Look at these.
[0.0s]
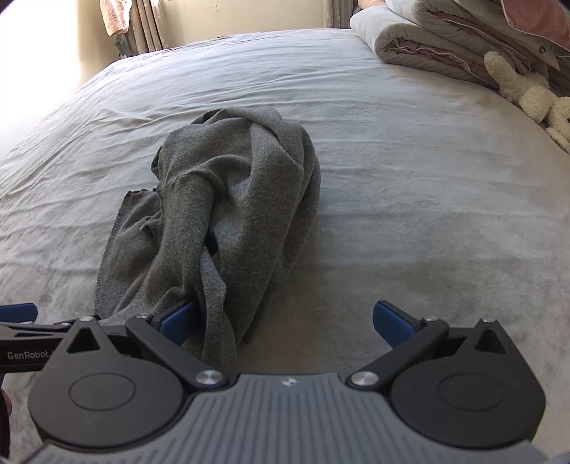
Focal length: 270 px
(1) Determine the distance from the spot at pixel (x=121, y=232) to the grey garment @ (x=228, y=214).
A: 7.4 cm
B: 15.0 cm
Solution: B
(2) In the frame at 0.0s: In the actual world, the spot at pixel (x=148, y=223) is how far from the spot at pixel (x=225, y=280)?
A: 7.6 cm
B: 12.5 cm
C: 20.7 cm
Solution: B
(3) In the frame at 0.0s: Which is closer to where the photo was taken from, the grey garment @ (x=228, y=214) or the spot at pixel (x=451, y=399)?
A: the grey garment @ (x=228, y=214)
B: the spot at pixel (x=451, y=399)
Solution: B
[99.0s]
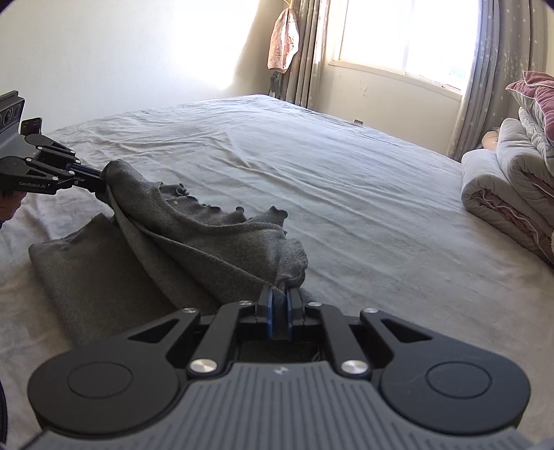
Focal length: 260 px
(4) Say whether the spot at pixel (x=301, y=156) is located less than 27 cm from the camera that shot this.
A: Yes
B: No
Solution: B
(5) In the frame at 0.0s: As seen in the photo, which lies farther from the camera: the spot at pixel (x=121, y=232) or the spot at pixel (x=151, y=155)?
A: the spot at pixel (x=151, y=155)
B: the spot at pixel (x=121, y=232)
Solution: A
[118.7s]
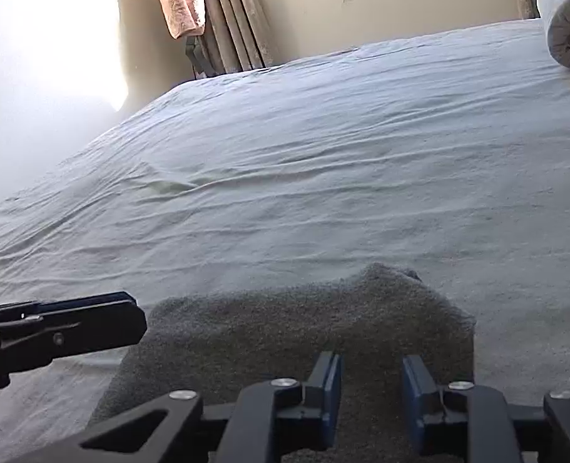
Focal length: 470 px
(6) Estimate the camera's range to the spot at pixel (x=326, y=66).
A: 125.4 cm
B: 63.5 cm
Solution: A
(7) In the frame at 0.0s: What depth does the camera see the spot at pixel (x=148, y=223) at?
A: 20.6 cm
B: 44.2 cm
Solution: A
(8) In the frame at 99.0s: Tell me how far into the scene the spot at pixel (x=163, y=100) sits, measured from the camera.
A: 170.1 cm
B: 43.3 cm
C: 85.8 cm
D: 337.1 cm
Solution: A
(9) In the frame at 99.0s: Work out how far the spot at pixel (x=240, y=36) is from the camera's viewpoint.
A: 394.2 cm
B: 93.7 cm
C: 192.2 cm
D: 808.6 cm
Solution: C
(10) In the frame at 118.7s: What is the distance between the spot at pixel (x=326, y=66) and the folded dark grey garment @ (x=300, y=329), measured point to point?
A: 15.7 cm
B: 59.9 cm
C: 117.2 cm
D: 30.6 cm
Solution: C
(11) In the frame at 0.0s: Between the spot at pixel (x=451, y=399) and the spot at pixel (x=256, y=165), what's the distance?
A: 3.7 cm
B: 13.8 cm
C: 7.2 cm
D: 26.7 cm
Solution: B
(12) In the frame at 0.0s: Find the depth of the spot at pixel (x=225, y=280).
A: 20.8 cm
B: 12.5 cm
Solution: B
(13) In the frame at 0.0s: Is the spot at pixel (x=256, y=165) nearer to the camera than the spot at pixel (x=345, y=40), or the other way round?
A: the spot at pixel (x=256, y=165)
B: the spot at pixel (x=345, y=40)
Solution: A
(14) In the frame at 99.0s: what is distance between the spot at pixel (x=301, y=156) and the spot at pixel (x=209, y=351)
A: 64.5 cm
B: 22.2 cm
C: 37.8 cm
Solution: A
